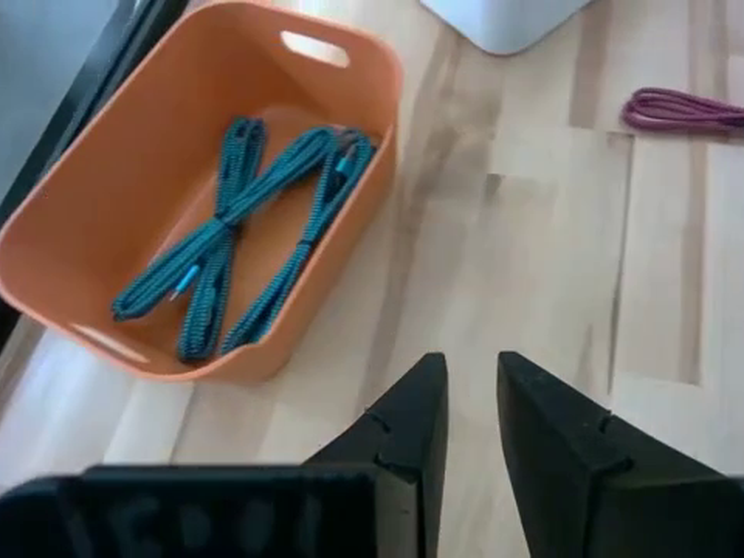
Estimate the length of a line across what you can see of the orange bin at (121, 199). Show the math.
True size ≈ 15.4 cm
Edge pixels: (101, 113), (343, 265)
Apparent size = √((343 - 101)² + (265 - 113)²) = 286 px
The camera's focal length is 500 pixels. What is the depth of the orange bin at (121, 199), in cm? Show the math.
Distance from the camera = focal length · true size / apparent size = 500 · 15.4 / 286 = 26.9 cm
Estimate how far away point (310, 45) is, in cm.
31.7
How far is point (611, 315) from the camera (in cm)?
27.7
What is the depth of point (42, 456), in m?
0.28
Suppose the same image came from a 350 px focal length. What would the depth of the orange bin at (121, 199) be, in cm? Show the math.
Distance from the camera = focal length · true size / apparent size = 350 · 15.4 / 286 = 18.8 cm
